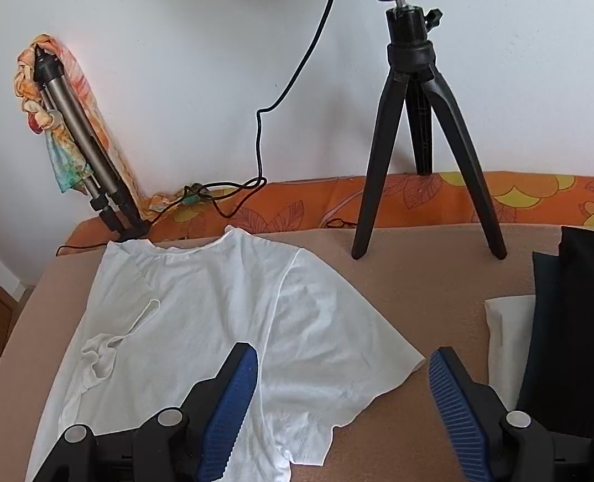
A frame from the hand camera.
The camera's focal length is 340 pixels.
The straight-line distance between the surface at (x=254, y=206) and the surface at (x=557, y=213) is 32.9 cm.
The surface at (x=424, y=260) lies at roughly 26.6 cm from the camera.
From the viewpoint of this photo, the surface at (x=150, y=159) is 44.7 cm away.
The estimated depth of the surface at (x=254, y=206) from the camera is 40.1 cm.
The actual distance between the surface at (x=404, y=72) and the surface at (x=150, y=159) is close to 37.7 cm.
The real-world distance between the surface at (x=312, y=6) and the surface at (x=424, y=260) is approximately 24.2 cm.
Of the pair the surface at (x=557, y=213) and the surface at (x=404, y=72), the one farther out is the surface at (x=557, y=213).
